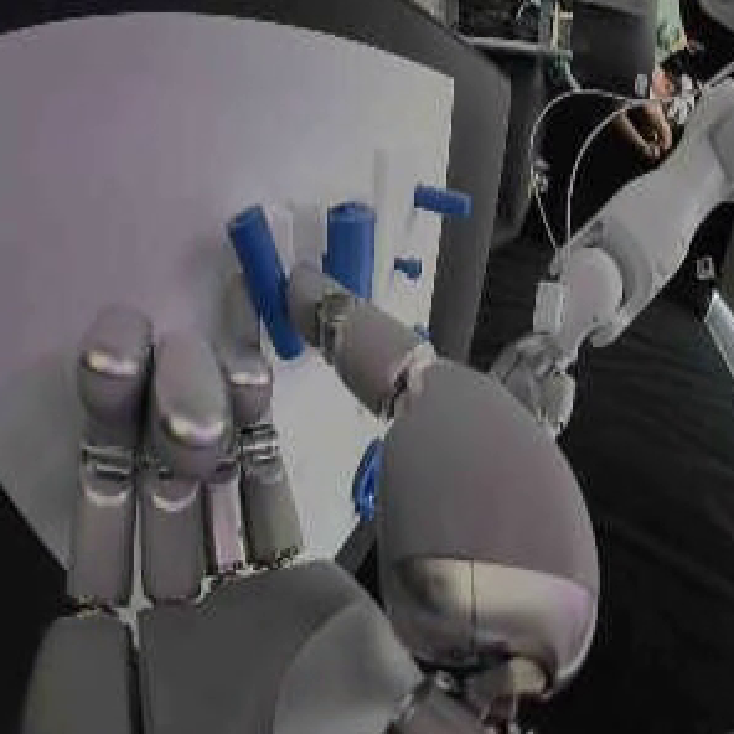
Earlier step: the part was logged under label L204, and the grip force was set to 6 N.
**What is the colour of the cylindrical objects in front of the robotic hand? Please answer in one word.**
Blue

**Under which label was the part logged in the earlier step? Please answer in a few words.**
Label L204

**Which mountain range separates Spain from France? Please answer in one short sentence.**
The Pyrenees separate Spain from France.

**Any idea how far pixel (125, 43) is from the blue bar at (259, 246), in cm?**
7.3 centimeters

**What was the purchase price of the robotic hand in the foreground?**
The photo cannot show that.

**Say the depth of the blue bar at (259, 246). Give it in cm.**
11.3 centimeters

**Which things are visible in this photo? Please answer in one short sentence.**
A grey robotic hand, several blue objects, a pale board, a white robotic arm and some thin cables are visible.

